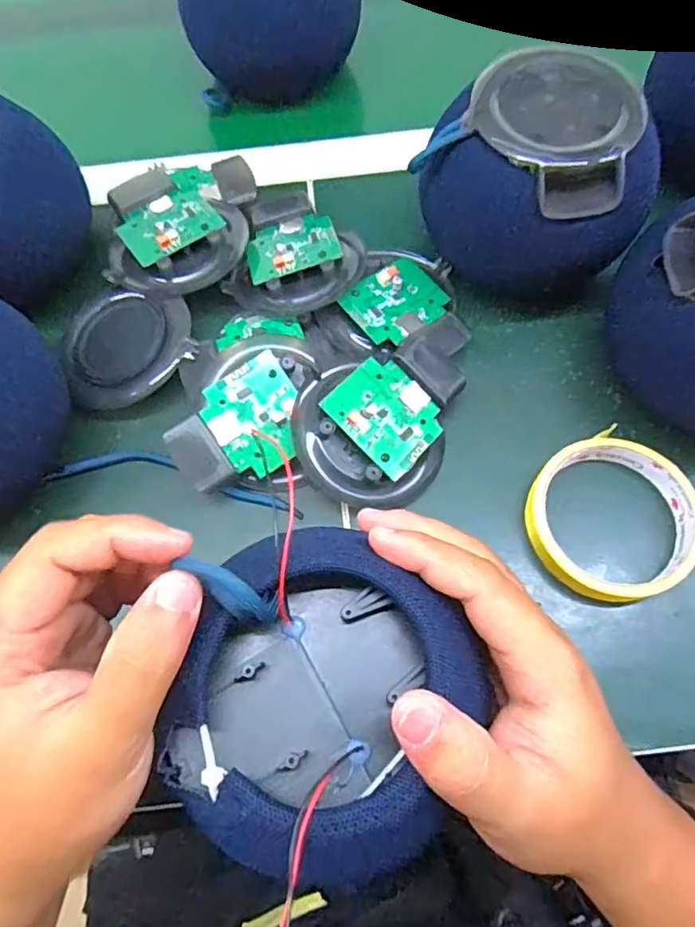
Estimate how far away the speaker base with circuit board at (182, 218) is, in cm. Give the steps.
Edge pixels: (108, 196), (256, 196)
Actual span ≈ 9.9 cm
Span in the image = 256 - 108 = 148 px
Focal length ≈ 590 px
Depth = focal length × actual span / span in the image = 590 × 9.9 / 148 = 39.5 cm
